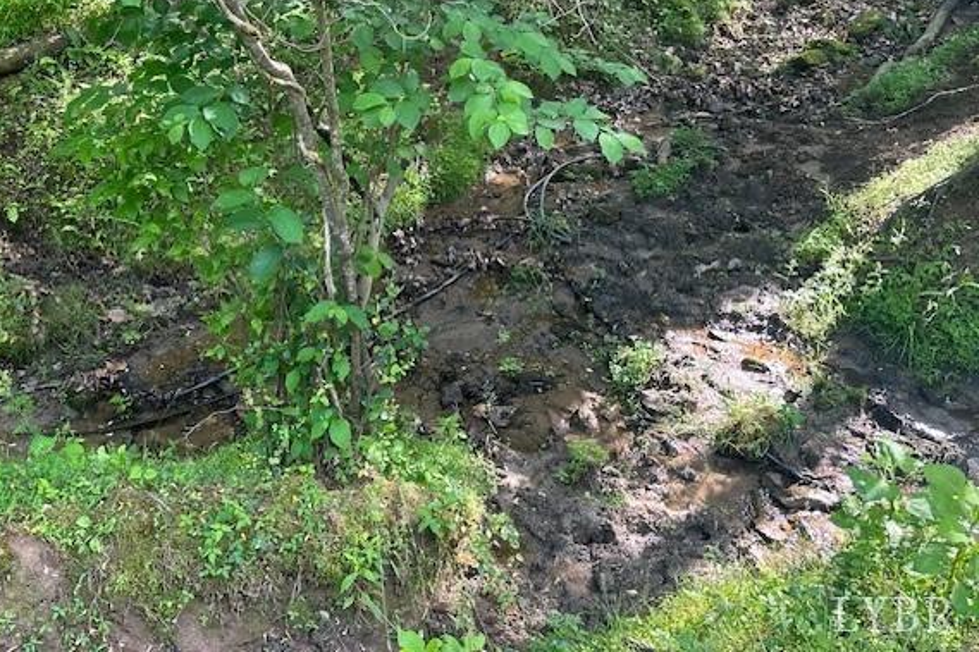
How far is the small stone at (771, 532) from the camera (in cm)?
427.0
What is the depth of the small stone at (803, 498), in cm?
440.6
